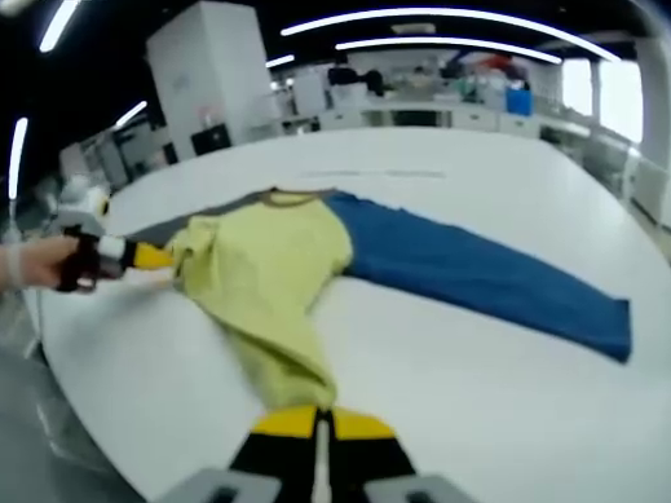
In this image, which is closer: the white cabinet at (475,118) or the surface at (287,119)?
The white cabinet at (475,118).
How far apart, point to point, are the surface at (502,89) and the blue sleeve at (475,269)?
284.0 cm.
